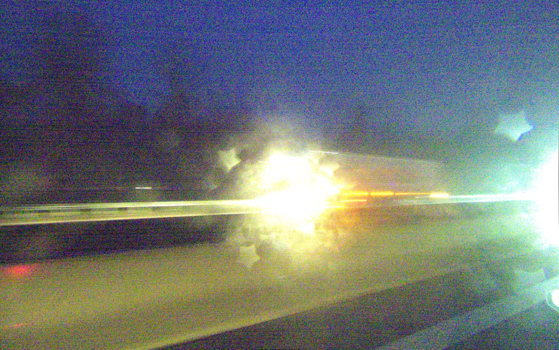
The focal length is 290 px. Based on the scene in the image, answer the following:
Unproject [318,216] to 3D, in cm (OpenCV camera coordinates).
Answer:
(65, 67, 507)

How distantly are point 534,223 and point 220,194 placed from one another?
2269 cm

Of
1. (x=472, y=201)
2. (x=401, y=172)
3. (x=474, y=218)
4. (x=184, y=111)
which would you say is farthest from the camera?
(x=184, y=111)

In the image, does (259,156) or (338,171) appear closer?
(338,171)

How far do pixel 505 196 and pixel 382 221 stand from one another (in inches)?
293

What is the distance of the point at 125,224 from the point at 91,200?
17.2 m

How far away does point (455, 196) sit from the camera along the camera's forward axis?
8.23 metres

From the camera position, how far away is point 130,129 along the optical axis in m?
37.4

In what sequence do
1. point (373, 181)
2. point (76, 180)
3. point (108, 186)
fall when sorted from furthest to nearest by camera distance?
point (108, 186), point (76, 180), point (373, 181)

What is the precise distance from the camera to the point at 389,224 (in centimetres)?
443

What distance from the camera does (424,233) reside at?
4825 millimetres

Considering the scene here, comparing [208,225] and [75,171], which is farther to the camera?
[75,171]

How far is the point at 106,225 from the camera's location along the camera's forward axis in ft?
12.3

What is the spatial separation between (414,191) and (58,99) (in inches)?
1189

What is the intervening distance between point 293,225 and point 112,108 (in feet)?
74.4

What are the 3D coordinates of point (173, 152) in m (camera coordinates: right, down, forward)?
(-13.05, -2.86, 34.66)

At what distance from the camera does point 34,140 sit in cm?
2222

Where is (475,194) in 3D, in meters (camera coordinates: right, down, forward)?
(5.28, 0.44, 7.81)

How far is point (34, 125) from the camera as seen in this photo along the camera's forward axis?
2013cm

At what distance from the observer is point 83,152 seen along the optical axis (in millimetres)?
24930

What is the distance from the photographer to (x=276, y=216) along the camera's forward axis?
4.95 metres

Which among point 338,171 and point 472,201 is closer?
point 472,201

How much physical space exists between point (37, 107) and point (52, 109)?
91 centimetres
